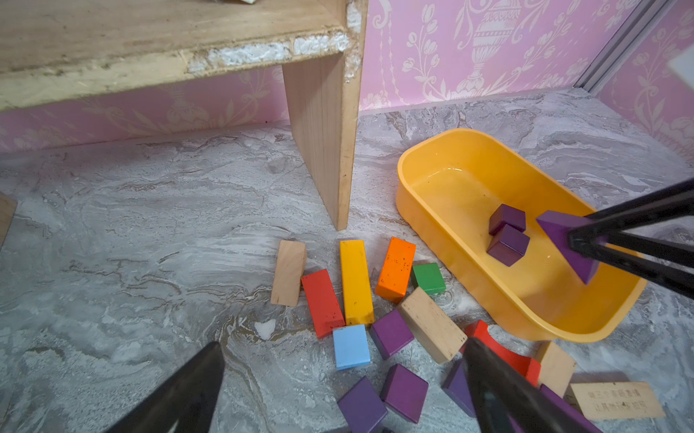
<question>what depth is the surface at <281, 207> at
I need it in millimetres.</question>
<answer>Approx. 335 millimetres</answer>
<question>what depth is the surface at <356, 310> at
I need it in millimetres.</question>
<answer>Approx. 248 millimetres</answer>
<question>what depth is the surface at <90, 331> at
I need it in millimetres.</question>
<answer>Approx. 241 millimetres</answer>
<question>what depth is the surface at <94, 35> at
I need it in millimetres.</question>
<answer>Approx. 124 millimetres</answer>
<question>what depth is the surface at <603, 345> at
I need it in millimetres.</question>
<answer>Approx. 253 millimetres</answer>
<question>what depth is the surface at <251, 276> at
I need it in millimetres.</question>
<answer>Approx. 279 millimetres</answer>
